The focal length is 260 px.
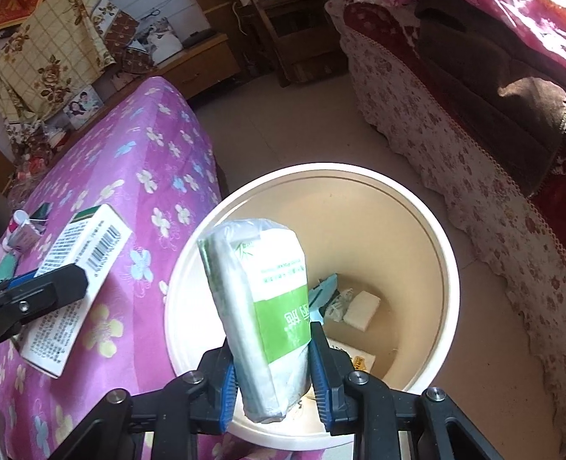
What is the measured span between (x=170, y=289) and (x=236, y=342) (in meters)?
0.18

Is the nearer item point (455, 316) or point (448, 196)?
point (455, 316)

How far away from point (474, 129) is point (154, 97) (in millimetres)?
605

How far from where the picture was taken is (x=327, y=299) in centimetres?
36.6

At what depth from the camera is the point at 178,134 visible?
498 millimetres

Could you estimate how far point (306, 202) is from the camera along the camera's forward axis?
0.973ft

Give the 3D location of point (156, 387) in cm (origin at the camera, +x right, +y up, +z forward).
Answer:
(-9.7, -11.8, 15.6)

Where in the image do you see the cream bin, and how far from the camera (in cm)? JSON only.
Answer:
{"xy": [445, 265], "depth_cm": 17.1}

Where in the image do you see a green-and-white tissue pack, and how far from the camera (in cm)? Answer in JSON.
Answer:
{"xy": [264, 299], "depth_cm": 8.8}

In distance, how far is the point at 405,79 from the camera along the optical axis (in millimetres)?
434

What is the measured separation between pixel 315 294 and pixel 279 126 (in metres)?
0.82

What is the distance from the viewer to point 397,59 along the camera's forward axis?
0.40 meters

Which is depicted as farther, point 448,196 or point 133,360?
point 448,196

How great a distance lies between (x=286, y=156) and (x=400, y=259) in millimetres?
698

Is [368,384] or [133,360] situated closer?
[368,384]

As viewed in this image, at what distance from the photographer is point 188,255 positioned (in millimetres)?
261

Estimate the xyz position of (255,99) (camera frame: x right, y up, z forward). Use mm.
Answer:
(-141, 708, 1279)

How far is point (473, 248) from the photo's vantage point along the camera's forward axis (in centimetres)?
49.4

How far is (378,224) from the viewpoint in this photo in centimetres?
26.8
